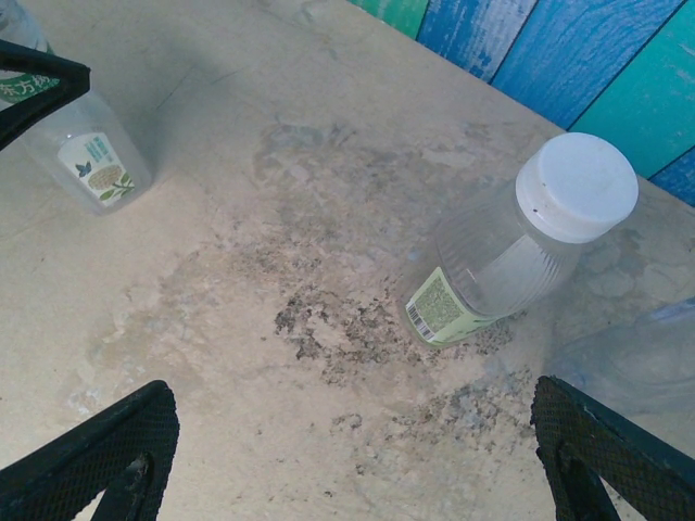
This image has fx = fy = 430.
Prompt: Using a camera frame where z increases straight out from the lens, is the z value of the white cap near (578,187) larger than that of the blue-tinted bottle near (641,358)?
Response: No.

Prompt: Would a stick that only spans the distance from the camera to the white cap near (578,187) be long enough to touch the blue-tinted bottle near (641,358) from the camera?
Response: No.

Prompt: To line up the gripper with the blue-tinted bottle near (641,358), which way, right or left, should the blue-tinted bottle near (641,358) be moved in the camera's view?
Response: Left.

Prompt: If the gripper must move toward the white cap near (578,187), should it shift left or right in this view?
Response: Right.

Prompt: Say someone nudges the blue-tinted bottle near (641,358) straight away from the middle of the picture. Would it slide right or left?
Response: Right.

